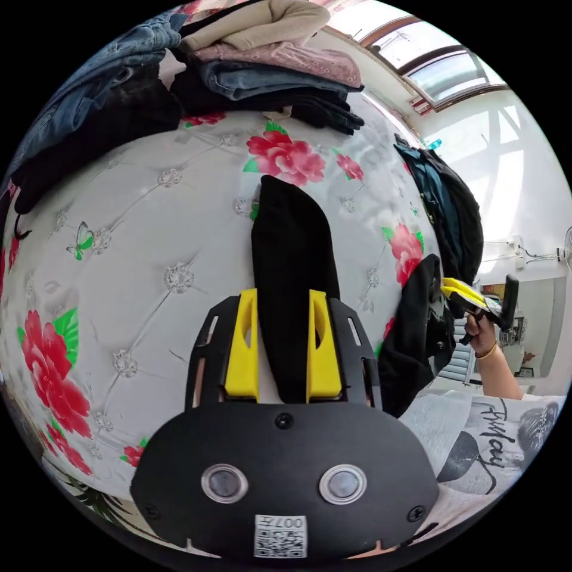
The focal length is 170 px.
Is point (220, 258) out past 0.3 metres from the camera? no
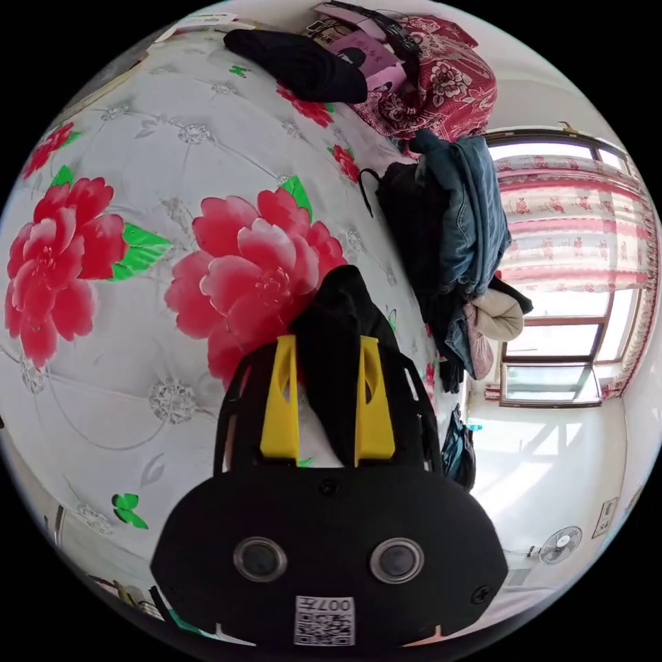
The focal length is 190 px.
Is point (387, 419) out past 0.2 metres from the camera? no
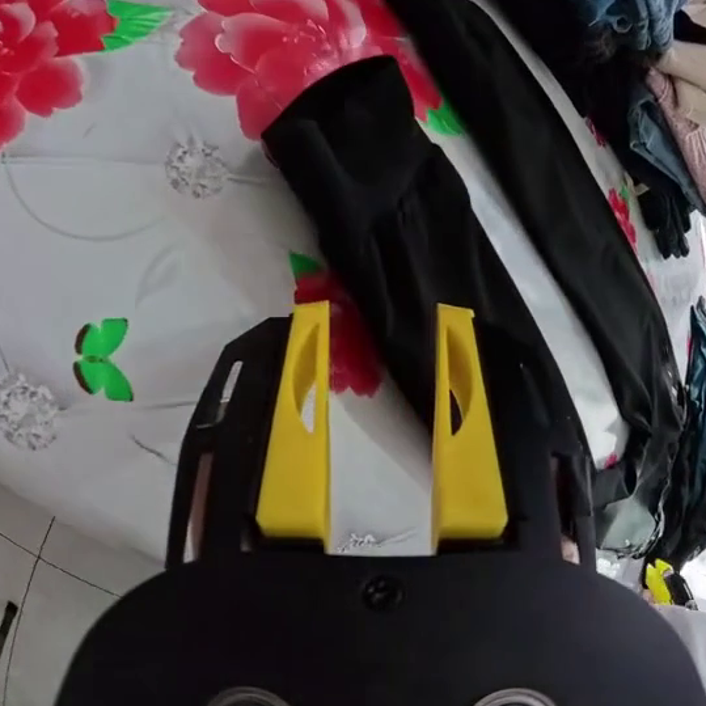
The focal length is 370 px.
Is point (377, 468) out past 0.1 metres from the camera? yes
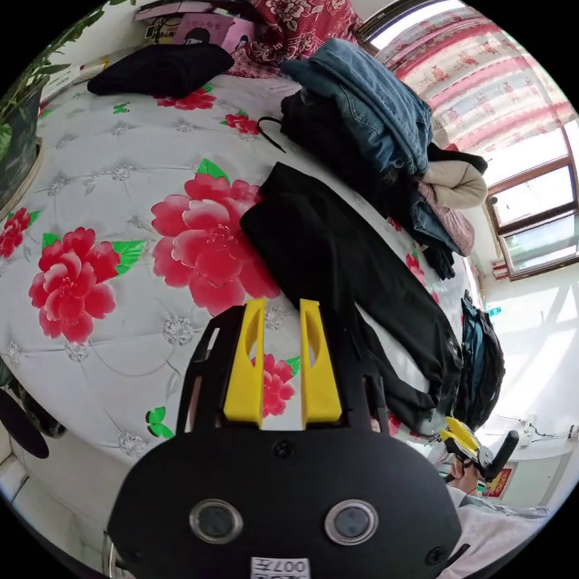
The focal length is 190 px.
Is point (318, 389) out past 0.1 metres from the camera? no
